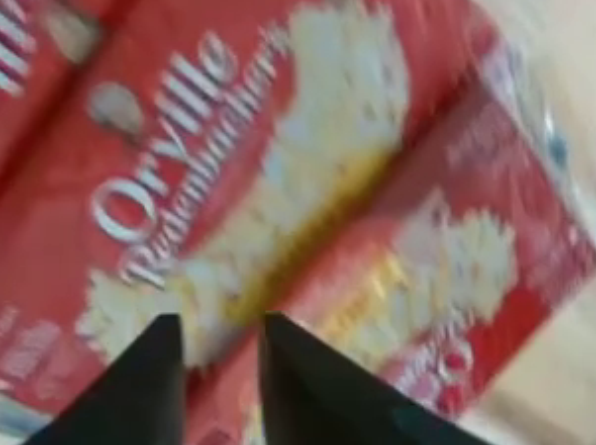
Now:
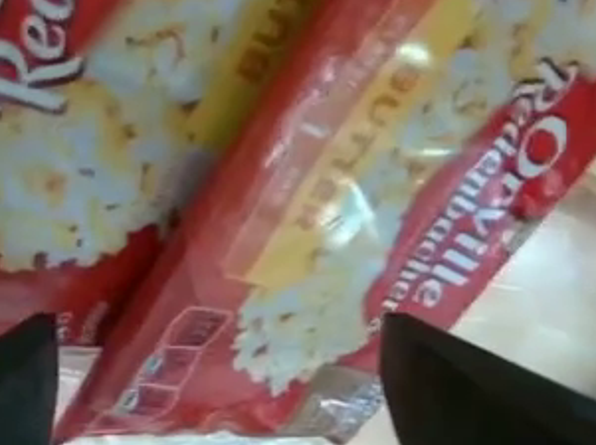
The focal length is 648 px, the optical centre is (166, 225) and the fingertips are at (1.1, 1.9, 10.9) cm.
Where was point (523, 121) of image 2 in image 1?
[440, 341]
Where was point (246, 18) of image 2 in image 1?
[273, 254]
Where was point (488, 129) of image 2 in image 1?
[416, 341]
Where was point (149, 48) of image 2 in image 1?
[218, 262]
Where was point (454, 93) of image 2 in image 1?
[391, 316]
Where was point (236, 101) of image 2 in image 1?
[260, 299]
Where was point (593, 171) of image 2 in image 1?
[505, 390]
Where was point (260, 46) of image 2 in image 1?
[279, 270]
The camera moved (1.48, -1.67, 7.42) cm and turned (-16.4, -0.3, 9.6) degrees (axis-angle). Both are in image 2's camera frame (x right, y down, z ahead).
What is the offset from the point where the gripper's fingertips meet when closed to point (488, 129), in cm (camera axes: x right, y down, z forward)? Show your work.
Match in image 1: (416, 341)
Lens distortion: small
Corrected for the turn = (416, 341) rotated by (16.4, 0.3, -9.6) degrees = (420, 111)
Shift in x = 420 - 488 = -68 px
Pixels from centre = 420 - 166 = 254 px
Depth = (focal length · move right - pixels from centre · move ahead) / shift = (648 · 1.48 - 254 · 7.42) / (-68) = (959.04 - 1884.68) / (-68) = -925.64 / (-68) = 13.6 cm
Right of the camera = (x - centre x) · depth / focal length = (488 - 166) · 13.6 / 648 = 6.8 cm
Down from the camera = (y - centre y) · depth / focal length = (129 - 225) · 13.6 / 648 = -2.0 cm
Offset = (right, down, depth) - fingertips = (6.8, -2.0, 13.6) - (1.1, 1.9, 10.9) = (5.7, -3.9, 2.7) cm
Is that point where the fingertips would close? no
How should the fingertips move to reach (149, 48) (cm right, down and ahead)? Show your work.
Match in image 1: (218, 262)
Lens distortion: small
Corrected for the turn = (218, 262) rotated by (16.4, 0.3, -9.6) degrees = (213, 65)
Shift in x = 213 - 149 = 64 px
Pixels from centre = 213 - 166 = 47 px
Depth = (focal length · move right - pixels from centre · move ahead) / shift = (648 · 1.48 - 47 · 7.42) / 64 = (959.04 - 348.74) / 64 = 610.3 / 64 = 9.5 cm
Right of the camera = (x - centre x) · depth / focal length = (149 - 166) · 9.5 / 648 = -0.2 cm
Down from the camera = (y - centre y) · depth / focal length = (48 - 225) · 9.5 / 648 = -2.6 cm
Offset = (right, down, depth) - fingertips = (-0.2, -2.6, 9.5) - (1.1, 1.9, 10.9) = (-1.3, -4.5, -1.4) cm
Is that point where the fingertips would close? no
